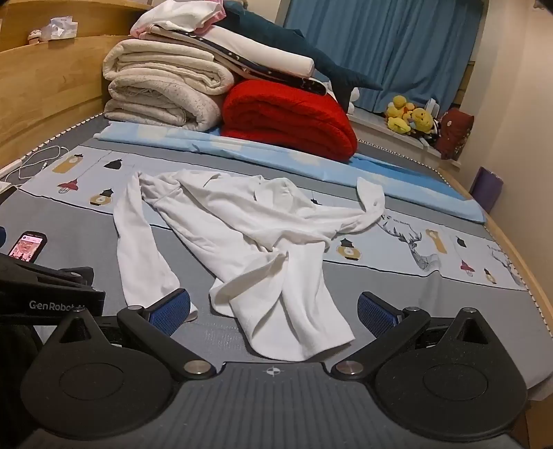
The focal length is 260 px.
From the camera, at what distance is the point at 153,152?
766mm

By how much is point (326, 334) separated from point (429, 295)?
336mm

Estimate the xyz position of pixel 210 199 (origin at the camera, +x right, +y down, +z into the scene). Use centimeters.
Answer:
(-13.7, -7.1, 55.2)

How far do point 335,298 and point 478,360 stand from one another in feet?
1.417

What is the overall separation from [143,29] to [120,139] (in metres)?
0.537

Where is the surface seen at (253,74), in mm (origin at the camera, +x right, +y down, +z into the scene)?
(-82, -651, 930)

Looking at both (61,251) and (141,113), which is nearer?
(61,251)

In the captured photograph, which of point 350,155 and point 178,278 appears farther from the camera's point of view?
point 350,155

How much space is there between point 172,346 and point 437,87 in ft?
8.502

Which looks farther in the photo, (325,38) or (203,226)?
(325,38)

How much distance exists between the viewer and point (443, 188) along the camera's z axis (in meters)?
1.180

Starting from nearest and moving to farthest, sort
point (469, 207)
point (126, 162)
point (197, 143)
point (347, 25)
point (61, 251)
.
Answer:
point (61, 251) → point (126, 162) → point (197, 143) → point (469, 207) → point (347, 25)

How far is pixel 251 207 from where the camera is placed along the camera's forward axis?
562 millimetres

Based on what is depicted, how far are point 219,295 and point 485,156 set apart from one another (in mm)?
1881

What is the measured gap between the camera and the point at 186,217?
51.5 cm

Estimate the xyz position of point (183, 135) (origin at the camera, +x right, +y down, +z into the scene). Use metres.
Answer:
(-0.334, -0.356, 0.870)

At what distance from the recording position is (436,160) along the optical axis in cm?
146.9

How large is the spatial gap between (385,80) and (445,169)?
929 mm

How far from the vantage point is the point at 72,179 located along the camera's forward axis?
54.7cm

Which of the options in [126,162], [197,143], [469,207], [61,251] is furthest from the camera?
[469,207]

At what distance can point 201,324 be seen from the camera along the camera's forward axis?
36.4cm

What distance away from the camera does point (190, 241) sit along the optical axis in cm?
47.9

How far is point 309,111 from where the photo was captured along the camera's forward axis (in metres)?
0.897
